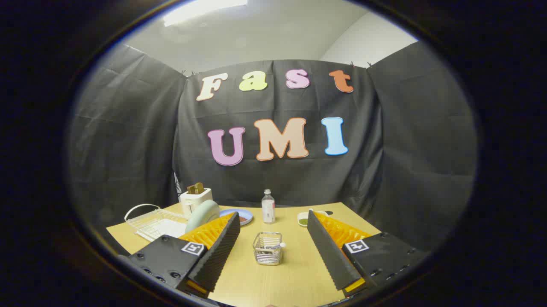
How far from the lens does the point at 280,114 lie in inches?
37.32

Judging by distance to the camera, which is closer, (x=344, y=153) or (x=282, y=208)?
(x=282, y=208)

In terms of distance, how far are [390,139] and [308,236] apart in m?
0.859

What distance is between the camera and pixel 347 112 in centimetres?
88.3

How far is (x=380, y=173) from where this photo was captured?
2.624 ft

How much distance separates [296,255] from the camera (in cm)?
34.8

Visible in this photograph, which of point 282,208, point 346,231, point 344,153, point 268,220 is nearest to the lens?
point 346,231

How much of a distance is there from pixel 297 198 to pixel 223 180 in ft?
1.846

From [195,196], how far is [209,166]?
45.9 centimetres

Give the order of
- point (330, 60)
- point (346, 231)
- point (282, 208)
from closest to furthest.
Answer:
point (346, 231), point (282, 208), point (330, 60)

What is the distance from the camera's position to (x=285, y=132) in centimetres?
94.2

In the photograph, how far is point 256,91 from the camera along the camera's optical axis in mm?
961

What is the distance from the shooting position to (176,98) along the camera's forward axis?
0.891 m

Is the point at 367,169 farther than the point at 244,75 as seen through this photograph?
No

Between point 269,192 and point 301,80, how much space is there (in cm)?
97.3

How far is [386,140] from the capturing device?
2.471 ft

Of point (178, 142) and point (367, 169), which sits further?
point (178, 142)

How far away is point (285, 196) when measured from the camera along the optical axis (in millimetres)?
959

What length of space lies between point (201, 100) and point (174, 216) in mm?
1027

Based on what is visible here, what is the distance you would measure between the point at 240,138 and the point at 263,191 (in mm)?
463

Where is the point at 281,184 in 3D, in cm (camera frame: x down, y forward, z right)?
(20.5, 95.4, 2.7)

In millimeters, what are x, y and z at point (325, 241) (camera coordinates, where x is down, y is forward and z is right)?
(72, 85, 37)

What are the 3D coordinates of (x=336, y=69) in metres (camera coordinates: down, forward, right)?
(-0.897, 0.897, 0.511)
